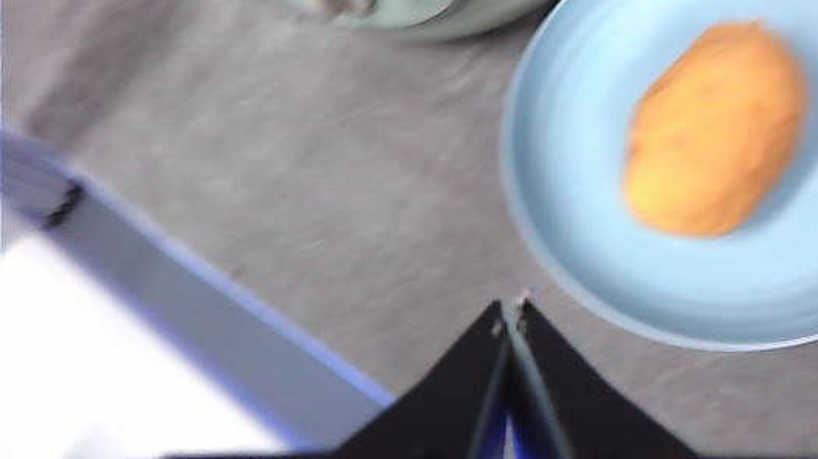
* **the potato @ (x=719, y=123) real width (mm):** 60
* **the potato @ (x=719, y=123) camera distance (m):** 0.26
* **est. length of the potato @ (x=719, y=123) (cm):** 9
